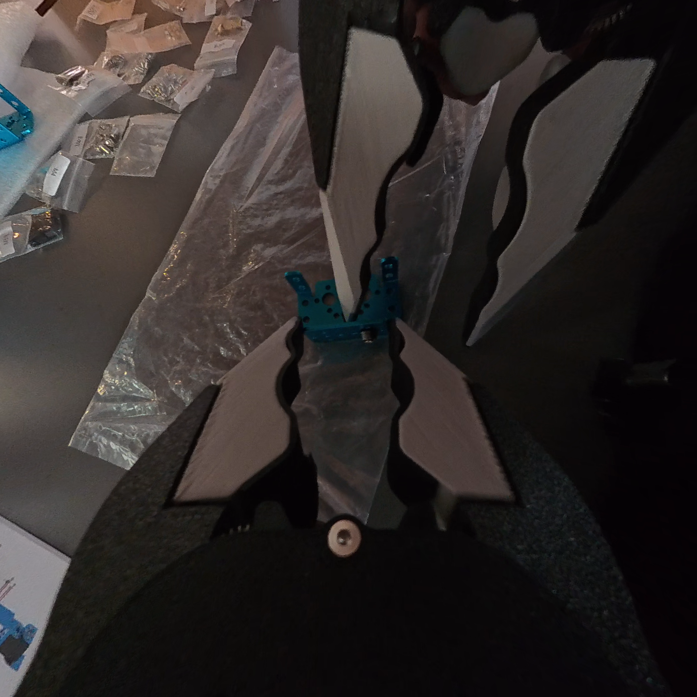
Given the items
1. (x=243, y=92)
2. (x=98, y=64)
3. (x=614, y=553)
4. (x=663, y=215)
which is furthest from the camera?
(x=98, y=64)

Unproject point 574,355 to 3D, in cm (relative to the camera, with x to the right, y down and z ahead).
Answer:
(11.0, 0.3, 14.2)

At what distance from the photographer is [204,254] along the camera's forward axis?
0.190 m

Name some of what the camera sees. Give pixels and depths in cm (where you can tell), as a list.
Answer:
- screw [366,335]: 14.6 cm
- printed sheet [19,622]: 14.8 cm
- clear plastic sheet [226,271]
- small blue perforated U-bracket [324,301]: 16.6 cm

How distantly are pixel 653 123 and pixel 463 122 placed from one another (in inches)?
5.47

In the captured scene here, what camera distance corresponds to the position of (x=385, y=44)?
76mm

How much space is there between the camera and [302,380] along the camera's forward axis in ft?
0.522

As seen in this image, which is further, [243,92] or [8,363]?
[243,92]

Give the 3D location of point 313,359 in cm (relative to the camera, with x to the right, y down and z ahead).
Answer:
(-1.9, 0.6, 16.1)

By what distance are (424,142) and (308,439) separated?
13.5cm

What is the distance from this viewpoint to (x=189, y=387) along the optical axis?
0.550 feet

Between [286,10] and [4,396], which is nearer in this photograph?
[4,396]

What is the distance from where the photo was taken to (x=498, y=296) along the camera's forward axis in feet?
0.376

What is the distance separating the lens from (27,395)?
0.183m

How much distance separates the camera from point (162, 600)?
4.4 cm

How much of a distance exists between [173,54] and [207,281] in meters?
0.225

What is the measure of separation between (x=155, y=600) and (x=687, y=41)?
0.503ft

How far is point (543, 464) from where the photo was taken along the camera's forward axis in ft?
0.226
